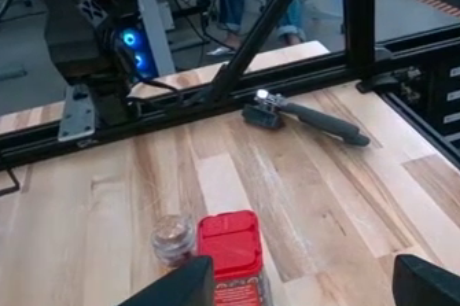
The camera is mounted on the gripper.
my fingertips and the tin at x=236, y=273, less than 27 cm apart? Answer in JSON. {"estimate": true}
